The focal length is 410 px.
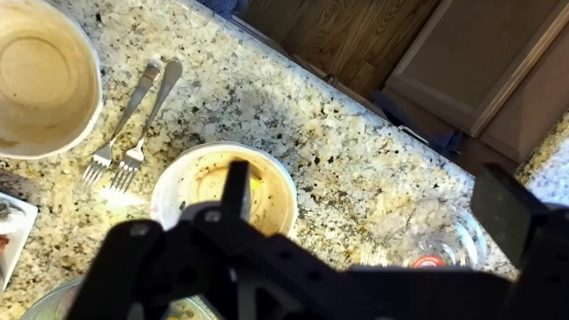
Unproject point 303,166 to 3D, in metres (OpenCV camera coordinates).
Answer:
(0.030, 0.009, 0.629)

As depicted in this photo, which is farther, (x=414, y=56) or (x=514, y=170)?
(x=414, y=56)

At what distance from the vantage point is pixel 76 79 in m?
0.544

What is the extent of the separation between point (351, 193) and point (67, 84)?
43.6 cm

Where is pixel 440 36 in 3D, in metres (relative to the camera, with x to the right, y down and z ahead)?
(0.484, -0.384, 1.263)

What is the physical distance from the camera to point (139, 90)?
1.839 ft

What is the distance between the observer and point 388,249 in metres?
0.701

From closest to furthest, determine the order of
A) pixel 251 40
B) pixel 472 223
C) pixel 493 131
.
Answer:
pixel 251 40, pixel 472 223, pixel 493 131

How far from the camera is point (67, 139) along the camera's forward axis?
53.2 cm

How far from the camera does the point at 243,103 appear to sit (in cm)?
58.5

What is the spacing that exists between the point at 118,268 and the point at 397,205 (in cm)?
61.9

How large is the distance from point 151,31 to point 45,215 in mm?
316

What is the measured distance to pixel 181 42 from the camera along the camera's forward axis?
546 mm

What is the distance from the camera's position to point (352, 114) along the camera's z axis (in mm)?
607

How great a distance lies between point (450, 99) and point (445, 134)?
0.147m

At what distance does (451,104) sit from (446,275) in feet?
3.311

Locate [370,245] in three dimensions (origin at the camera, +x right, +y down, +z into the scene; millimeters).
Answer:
(143, 142, 693)

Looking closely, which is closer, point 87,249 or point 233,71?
point 233,71

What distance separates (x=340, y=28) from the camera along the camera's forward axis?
4.763 feet

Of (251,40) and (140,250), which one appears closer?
(140,250)

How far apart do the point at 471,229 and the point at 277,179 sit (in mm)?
340

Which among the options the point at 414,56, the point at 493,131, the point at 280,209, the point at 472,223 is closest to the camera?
the point at 280,209

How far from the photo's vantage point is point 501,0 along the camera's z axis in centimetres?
103.6
